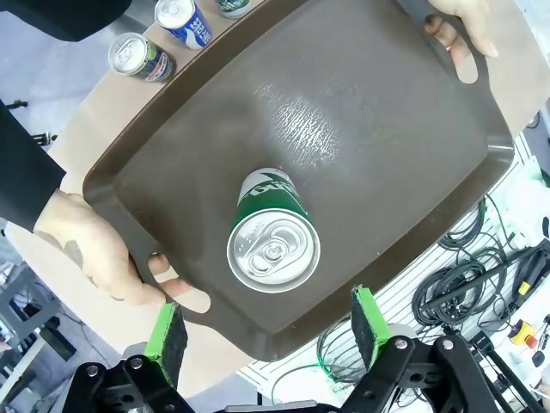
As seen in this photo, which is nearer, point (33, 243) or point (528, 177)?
point (33, 243)

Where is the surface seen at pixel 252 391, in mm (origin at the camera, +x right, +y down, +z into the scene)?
(-134, 1160, 1755)

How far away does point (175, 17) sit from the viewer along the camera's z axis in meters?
0.313

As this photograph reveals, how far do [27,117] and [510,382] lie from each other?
2.331 meters

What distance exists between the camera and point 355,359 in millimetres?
812

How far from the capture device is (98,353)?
1.693m

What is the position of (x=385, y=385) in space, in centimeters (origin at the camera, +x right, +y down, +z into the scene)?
(3.4, 5.3, 8.0)

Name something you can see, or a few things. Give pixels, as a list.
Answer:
- tray (369, 113)

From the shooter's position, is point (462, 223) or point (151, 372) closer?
point (151, 372)

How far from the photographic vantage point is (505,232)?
0.698m

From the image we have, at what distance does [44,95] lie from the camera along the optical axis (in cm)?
122.0

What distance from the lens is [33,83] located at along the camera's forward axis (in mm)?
1192

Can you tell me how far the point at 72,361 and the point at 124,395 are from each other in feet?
7.794

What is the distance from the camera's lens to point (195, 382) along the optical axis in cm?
64.2

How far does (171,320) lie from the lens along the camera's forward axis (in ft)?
0.410

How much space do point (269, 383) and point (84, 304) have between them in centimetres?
56.3

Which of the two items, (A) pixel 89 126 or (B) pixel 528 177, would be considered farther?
(B) pixel 528 177

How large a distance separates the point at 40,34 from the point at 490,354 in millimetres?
2386
